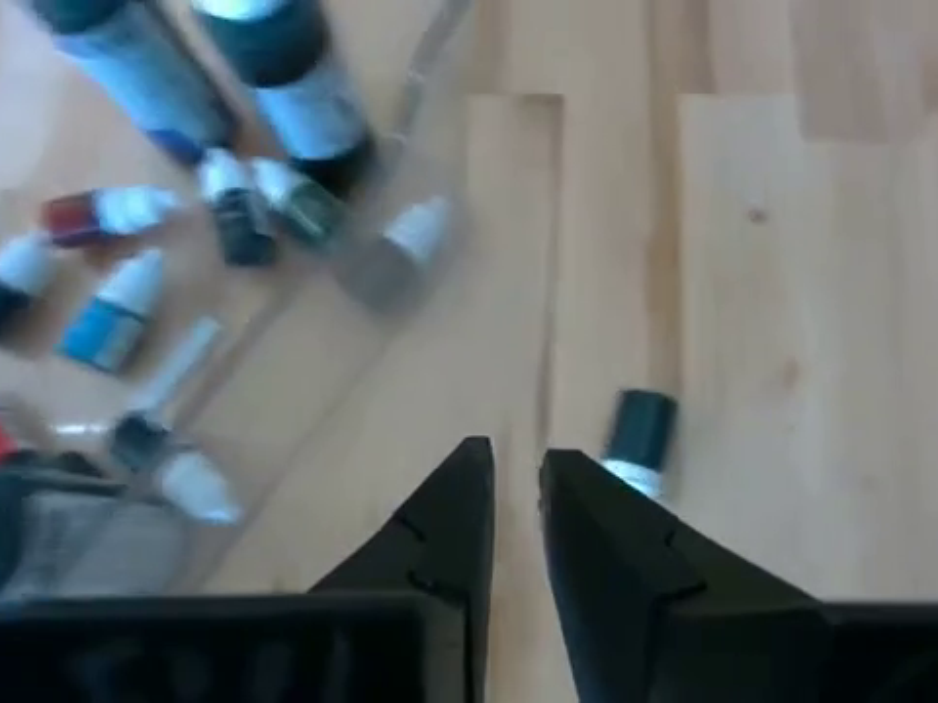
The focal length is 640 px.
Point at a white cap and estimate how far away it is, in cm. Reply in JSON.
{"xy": [135, 282], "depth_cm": 23.7}
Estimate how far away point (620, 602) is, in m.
0.072
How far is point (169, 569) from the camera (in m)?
0.206
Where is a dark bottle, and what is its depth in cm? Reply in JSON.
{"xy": [270, 32], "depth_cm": 17.1}
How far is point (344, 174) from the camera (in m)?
0.236
